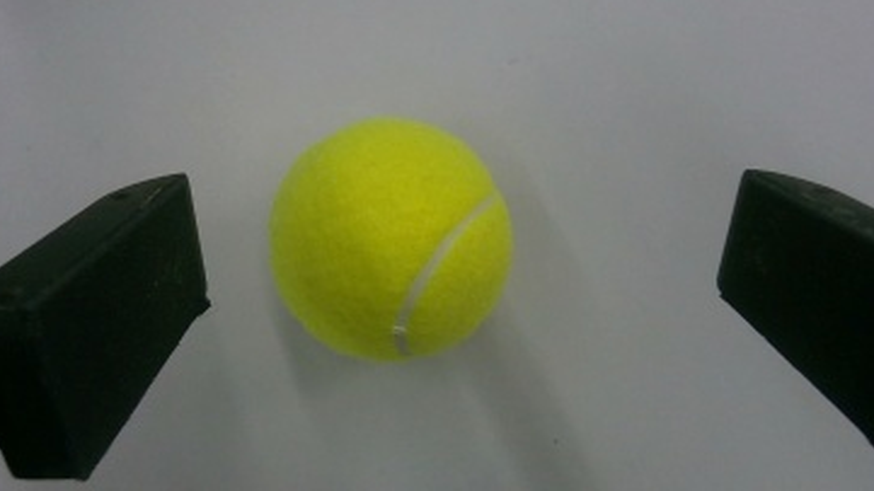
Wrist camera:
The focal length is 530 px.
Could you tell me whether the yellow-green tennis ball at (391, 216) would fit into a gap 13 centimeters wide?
yes

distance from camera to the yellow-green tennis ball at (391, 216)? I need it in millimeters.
119

